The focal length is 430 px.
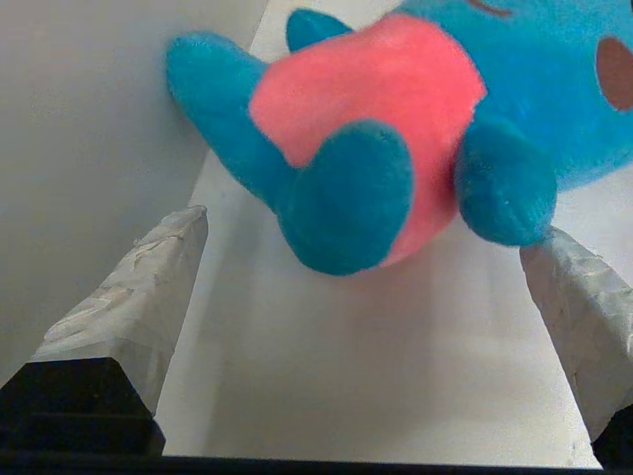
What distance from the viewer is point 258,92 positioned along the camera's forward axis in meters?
0.131

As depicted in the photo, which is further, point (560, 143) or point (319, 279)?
point (319, 279)

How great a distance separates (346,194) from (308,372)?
0.087 metres

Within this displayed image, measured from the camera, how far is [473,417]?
0.503 feet

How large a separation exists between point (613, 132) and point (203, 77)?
0.130 m

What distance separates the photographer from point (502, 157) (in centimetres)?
11.3

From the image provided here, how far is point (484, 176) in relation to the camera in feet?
0.367

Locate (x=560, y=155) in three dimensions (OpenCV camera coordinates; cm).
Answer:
(7.6, -2.6, 13.2)

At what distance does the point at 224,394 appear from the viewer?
15.7cm

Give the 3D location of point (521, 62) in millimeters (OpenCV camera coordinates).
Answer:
(62, -53, 127)

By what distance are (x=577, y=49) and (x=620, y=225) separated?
4.16 inches

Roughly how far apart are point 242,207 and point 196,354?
6.8 cm

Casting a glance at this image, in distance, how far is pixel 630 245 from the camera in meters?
0.190

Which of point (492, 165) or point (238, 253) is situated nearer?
point (492, 165)

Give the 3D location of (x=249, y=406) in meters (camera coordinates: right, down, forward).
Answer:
(-0.024, 0.061, 0.155)

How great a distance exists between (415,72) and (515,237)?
55mm

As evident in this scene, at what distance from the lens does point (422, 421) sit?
0.500 feet

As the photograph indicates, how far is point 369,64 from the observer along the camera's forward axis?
0.126 m

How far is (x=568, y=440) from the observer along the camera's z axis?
0.149 m

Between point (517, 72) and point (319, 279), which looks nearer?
point (517, 72)

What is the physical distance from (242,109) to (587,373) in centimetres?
11.8
